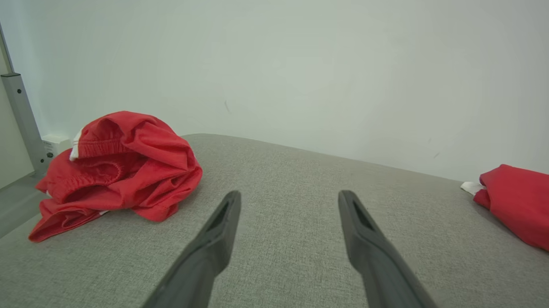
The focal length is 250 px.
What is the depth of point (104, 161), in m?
0.26
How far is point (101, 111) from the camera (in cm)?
71.7
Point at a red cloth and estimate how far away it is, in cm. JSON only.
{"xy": [121, 174], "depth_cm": 27.3}
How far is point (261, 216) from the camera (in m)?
0.28
